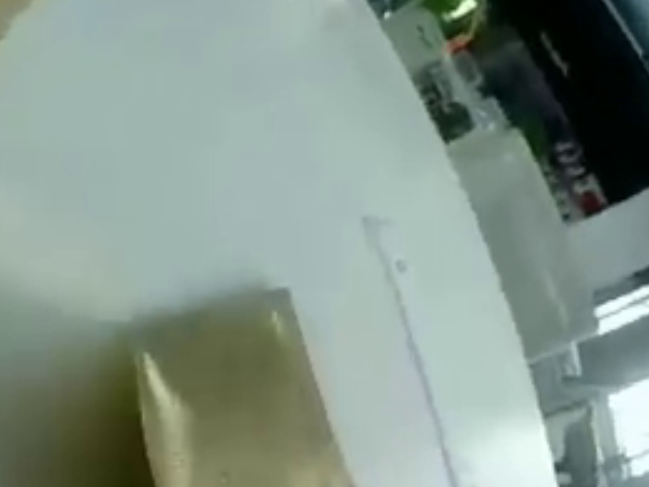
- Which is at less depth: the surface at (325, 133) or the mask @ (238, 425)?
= mask @ (238, 425)
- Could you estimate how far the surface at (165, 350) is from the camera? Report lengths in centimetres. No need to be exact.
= 17
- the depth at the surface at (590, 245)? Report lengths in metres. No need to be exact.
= 4.74
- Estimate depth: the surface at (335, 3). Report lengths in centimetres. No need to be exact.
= 78
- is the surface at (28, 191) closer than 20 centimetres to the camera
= Yes.
